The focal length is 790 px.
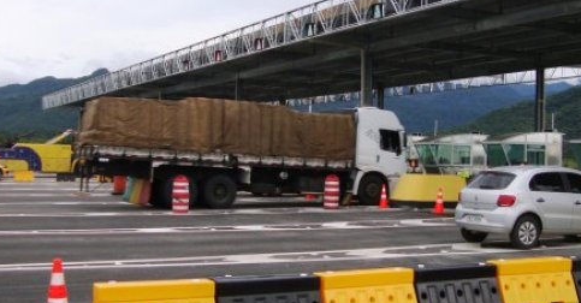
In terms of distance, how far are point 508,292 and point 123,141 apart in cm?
1510

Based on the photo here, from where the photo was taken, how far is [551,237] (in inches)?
670

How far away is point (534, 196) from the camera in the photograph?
14554mm

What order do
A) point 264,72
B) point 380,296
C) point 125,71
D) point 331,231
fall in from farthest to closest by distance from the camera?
point 125,71 → point 264,72 → point 331,231 → point 380,296

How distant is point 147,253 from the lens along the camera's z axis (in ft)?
46.5

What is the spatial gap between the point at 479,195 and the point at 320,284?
7.35 meters

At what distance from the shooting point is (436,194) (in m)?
24.4

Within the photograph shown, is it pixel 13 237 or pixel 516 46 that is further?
pixel 516 46

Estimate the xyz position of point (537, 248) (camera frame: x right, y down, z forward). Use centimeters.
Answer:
(464, 182, 1467)

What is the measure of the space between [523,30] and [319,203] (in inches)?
497

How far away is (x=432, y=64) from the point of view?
1769 inches

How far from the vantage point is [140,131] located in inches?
887

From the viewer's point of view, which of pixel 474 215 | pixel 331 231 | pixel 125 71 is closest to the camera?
pixel 474 215

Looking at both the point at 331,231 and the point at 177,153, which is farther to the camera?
the point at 177,153

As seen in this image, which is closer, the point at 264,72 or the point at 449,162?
the point at 449,162

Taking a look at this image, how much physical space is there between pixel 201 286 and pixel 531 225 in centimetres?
865

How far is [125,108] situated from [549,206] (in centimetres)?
1242

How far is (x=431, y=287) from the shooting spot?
880cm

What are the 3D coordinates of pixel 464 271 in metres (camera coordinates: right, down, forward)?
(2.01, 1.38, 9.04)

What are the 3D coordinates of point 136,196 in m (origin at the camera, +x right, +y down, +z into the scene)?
(-4.59, 1.35, 24.04)

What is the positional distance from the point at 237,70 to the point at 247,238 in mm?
35726

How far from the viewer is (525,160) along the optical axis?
34329 mm

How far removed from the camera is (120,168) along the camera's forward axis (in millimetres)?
22758
